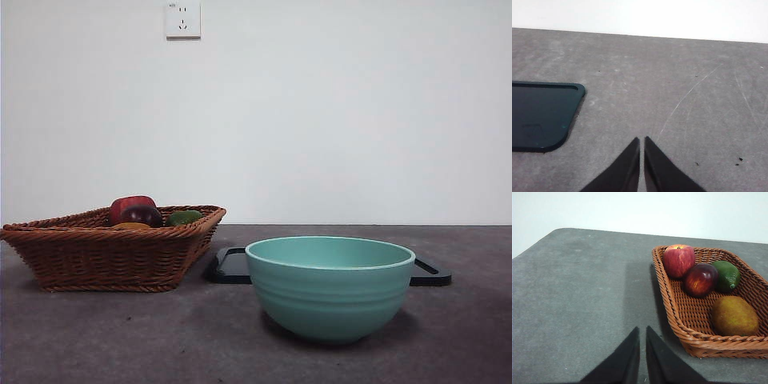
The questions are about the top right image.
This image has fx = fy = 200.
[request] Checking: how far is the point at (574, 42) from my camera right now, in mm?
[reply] 591
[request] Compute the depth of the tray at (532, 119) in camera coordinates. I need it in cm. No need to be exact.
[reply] 30
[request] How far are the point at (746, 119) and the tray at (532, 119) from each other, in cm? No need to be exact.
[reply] 34
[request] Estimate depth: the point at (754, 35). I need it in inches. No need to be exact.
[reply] 27
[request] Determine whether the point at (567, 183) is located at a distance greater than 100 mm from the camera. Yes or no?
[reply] Yes.
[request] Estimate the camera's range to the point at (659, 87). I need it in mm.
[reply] 406
